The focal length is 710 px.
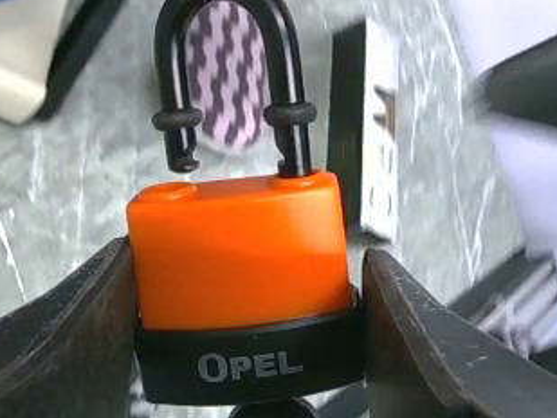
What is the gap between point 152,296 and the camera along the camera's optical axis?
0.14 m

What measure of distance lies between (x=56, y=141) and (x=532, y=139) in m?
0.61

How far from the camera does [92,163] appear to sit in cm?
41.1

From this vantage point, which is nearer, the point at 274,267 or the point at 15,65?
the point at 274,267

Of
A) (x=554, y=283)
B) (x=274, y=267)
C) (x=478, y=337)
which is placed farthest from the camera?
(x=554, y=283)

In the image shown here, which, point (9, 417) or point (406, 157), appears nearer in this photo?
point (9, 417)

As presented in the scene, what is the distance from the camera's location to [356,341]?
0.450 feet

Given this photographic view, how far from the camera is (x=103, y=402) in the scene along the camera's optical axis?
108 millimetres

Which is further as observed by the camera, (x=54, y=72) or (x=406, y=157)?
(x=406, y=157)

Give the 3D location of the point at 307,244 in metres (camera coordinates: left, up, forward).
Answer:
(-0.005, -0.007, 0.134)

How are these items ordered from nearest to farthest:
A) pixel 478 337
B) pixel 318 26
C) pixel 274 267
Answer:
pixel 478 337
pixel 274 267
pixel 318 26

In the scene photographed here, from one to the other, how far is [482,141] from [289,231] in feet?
2.29

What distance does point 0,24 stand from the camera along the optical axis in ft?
1.17

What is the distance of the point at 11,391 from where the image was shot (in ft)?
0.24

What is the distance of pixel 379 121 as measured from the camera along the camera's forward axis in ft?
1.86

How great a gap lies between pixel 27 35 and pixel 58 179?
0.08 meters

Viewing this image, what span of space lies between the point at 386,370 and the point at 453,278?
598mm

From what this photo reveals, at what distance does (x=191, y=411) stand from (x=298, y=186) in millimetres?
325

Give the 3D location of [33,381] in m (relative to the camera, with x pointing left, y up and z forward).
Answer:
(0.027, -0.019, 0.080)

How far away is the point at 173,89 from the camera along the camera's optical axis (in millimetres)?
133

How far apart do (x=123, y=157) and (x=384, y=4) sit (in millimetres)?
372

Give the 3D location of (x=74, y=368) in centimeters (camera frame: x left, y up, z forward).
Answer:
(2.7, -2.1, 9.4)

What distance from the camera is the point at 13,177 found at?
37.4 centimetres
